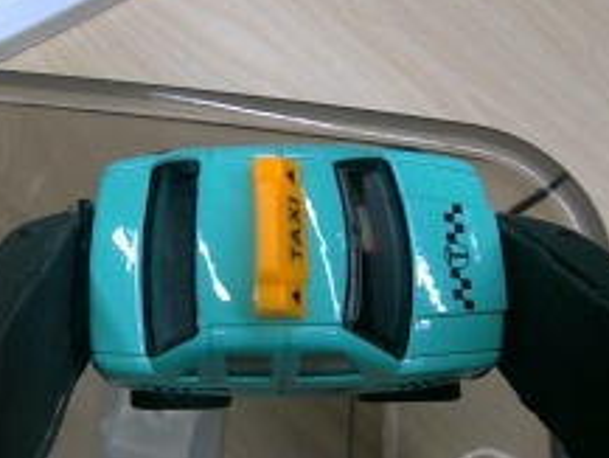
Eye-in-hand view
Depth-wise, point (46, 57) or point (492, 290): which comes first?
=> Point (492, 290).
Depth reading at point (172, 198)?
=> Roughly 8.8 cm.
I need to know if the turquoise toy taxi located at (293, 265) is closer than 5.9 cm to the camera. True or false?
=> False.
